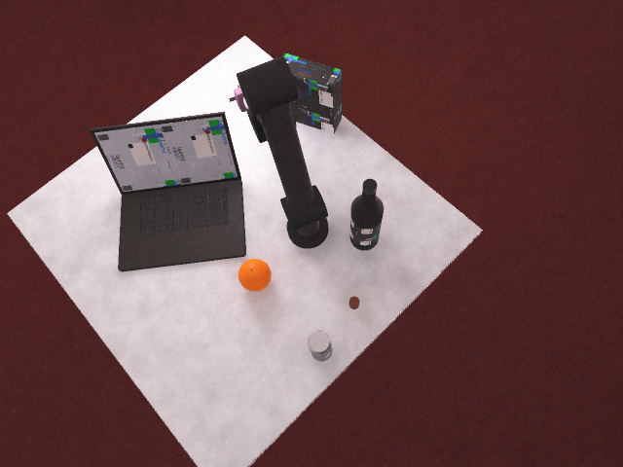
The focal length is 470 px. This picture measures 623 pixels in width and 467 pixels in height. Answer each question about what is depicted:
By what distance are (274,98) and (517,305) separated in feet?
4.813

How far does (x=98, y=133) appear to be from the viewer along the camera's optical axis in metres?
1.214

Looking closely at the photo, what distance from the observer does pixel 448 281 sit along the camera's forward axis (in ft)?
6.416

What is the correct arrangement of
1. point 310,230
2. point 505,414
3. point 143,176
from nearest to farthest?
point 310,230
point 143,176
point 505,414

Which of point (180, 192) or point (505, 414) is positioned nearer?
point (180, 192)

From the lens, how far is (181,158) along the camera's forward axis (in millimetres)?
1283

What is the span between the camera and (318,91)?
1.243m

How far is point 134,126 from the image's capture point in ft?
3.967

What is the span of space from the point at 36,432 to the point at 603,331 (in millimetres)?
2244

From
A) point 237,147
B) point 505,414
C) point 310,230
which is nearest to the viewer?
point 310,230

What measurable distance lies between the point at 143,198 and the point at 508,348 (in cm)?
145.1

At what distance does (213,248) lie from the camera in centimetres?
127.3

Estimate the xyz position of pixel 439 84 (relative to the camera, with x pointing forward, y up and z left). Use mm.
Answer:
(2330, 738, -632)

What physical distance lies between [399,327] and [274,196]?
87.5 cm

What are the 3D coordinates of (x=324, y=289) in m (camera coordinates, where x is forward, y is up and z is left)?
(1.223, -0.145, -0.034)

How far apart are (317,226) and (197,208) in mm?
352

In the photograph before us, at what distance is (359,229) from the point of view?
112.8cm

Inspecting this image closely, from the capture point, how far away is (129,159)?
1.273 m

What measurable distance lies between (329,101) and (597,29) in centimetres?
192.6

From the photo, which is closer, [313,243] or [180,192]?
[313,243]

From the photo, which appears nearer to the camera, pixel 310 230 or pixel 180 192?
pixel 310 230

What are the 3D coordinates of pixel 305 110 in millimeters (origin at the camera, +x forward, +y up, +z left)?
(1348, 352, 18)

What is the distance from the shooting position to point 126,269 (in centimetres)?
126.7
